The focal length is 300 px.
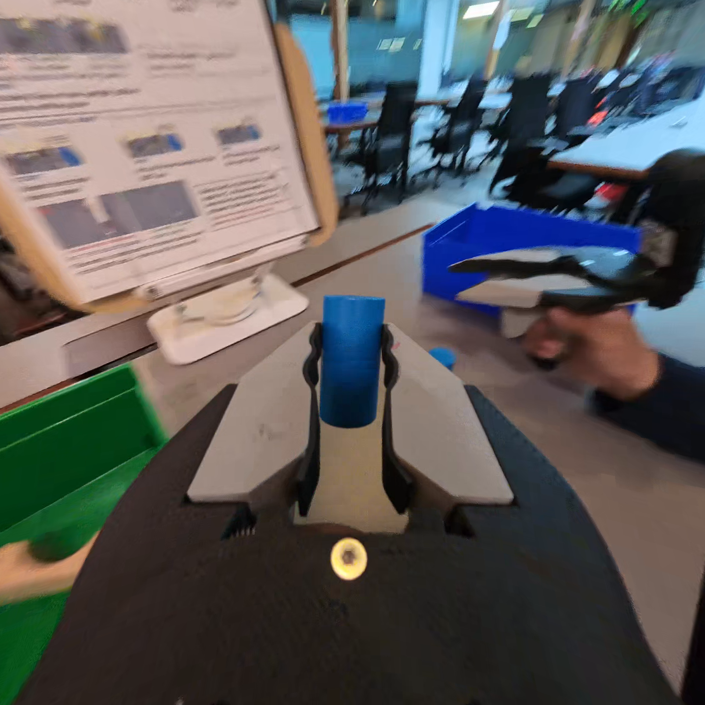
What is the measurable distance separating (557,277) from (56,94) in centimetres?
45.0

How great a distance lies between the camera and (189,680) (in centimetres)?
3.8

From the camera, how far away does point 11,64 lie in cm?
22.9

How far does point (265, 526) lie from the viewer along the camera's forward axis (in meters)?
0.057

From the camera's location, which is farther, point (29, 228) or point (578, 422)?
point (578, 422)

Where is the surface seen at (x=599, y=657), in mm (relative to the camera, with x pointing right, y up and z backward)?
(34, -41, -40)

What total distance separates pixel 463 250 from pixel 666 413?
290 millimetres

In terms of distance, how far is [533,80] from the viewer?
1.826 meters

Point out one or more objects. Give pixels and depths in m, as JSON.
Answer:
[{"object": "green bin", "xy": [68, 438], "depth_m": 0.260}, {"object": "blue bin", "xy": [515, 236], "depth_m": 0.558}, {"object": "blue cylinder block", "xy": [350, 362], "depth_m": 0.135}]

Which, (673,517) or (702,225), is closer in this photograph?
(702,225)

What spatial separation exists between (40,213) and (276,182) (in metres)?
0.230

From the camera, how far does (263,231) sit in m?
0.376

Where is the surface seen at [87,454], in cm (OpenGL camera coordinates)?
(-24.7, -9.5, -27.6)

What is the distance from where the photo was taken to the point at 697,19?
4151mm

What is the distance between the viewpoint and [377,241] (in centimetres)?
70.5

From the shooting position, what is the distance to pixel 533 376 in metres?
0.379

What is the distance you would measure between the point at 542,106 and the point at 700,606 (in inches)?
105.13

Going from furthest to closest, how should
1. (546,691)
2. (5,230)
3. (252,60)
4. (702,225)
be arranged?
(252,60), (5,230), (702,225), (546,691)
